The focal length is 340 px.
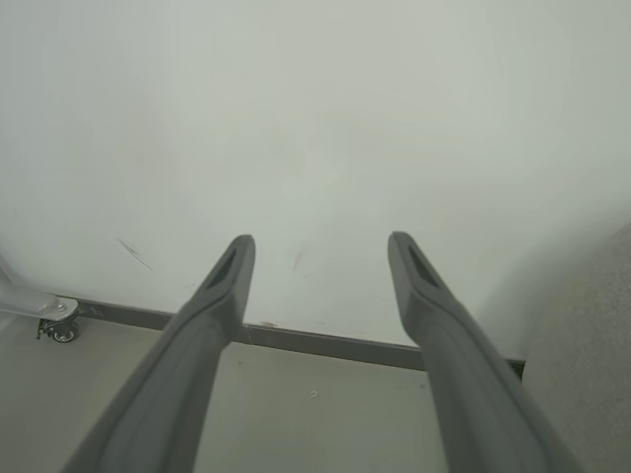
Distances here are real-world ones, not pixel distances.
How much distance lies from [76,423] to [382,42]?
0.60 m

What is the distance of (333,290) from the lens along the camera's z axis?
17.03 inches

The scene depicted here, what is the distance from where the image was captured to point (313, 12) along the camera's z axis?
0.25 m

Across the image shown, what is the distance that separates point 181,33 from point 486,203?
30.9 centimetres

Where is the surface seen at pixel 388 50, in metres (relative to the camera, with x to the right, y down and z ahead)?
(0.055, -0.141, 0.256)

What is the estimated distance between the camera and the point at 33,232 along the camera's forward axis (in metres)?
0.51

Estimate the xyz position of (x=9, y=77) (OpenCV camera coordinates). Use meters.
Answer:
(-0.346, -0.180, 0.353)

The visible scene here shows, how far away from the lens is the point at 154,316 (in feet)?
1.87

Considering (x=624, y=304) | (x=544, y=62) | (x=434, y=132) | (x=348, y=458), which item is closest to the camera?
(x=624, y=304)

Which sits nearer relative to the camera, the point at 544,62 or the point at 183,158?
the point at 544,62

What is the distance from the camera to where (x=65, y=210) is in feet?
1.52

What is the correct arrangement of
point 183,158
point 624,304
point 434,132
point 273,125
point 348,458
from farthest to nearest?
1. point 348,458
2. point 183,158
3. point 273,125
4. point 434,132
5. point 624,304

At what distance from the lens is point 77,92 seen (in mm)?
345

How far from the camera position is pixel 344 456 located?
1.333ft

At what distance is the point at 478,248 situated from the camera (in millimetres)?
342

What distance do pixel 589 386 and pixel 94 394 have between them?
596 millimetres

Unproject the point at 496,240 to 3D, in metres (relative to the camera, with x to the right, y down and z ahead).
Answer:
(0.174, 0.004, 0.333)

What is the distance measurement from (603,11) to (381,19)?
14.1 cm

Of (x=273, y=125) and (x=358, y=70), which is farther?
(x=273, y=125)

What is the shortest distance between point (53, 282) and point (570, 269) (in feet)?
2.50

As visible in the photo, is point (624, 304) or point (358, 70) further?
point (358, 70)

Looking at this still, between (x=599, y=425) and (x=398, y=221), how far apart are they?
212 mm

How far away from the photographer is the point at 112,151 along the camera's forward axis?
0.38m
